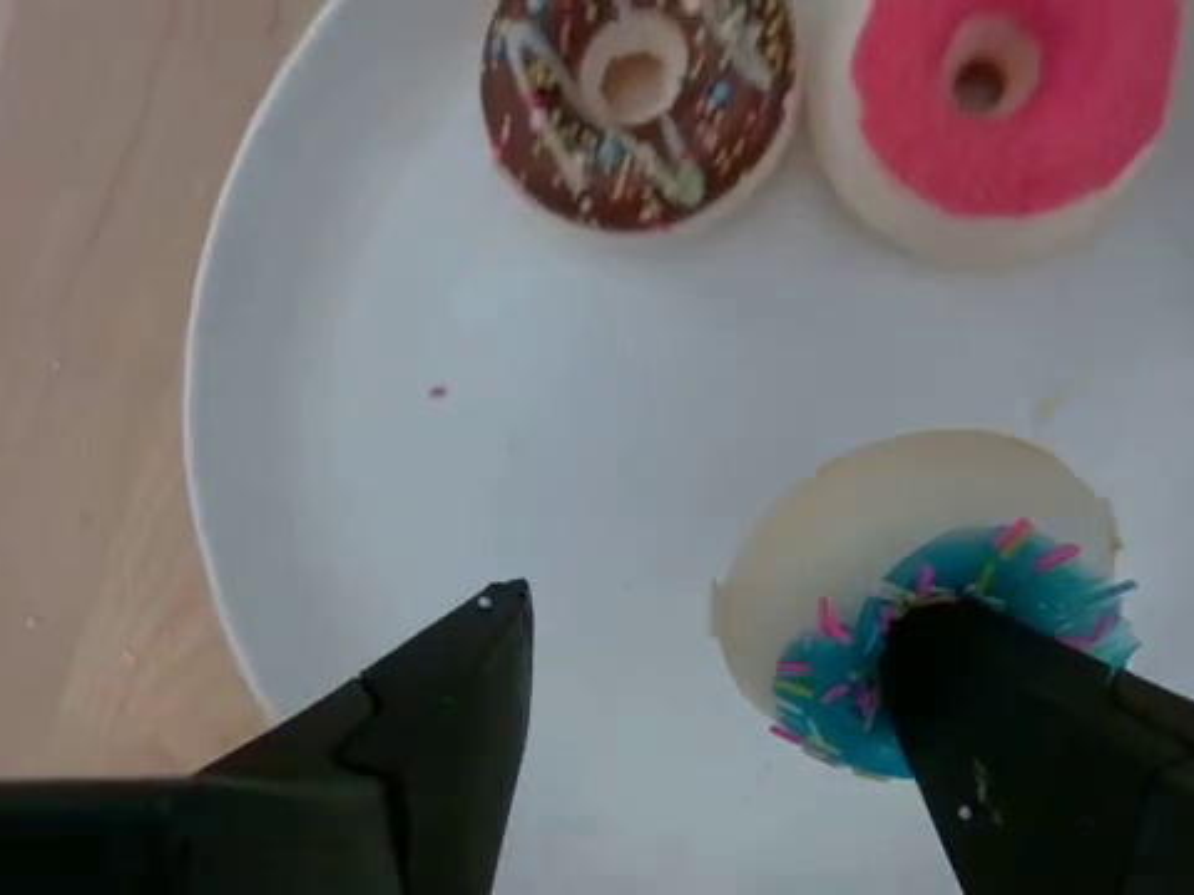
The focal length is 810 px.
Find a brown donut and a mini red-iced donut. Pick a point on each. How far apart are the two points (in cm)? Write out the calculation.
Brown donut: at (625, 165), depth ≈ 11.8 cm
Mini red-iced donut: at (991, 103), depth ≈ 11.3 cm
Difference across the image ≈ 5.2 cm
Depth difference = 11.8 - 11.3 = 0.5 cm
Straight-line distance = √(difference across the image² + depth difference²) = √(5.2² + 0.5²) = 5.2 cm
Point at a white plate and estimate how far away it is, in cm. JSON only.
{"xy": [662, 371], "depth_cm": 14.0}
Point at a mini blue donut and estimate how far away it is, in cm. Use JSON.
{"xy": [1001, 568], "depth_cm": 9.2}
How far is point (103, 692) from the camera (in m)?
0.18
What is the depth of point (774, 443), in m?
0.14
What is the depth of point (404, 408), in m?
0.14
